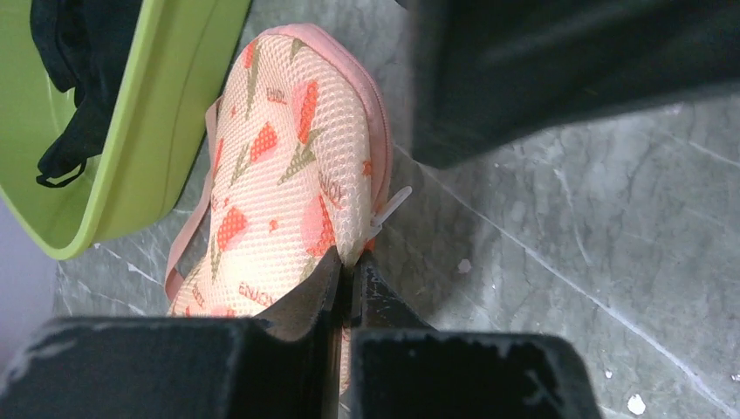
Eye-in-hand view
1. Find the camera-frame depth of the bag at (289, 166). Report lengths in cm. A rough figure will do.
Roughly 17 cm.
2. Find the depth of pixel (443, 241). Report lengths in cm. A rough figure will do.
Roughly 21 cm.
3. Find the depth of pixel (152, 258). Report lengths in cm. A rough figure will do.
Roughly 35 cm.
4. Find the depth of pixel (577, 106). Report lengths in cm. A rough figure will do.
Roughly 6 cm.
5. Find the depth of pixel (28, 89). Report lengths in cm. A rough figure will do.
Roughly 39 cm.
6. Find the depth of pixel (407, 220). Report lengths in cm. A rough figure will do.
Roughly 22 cm.
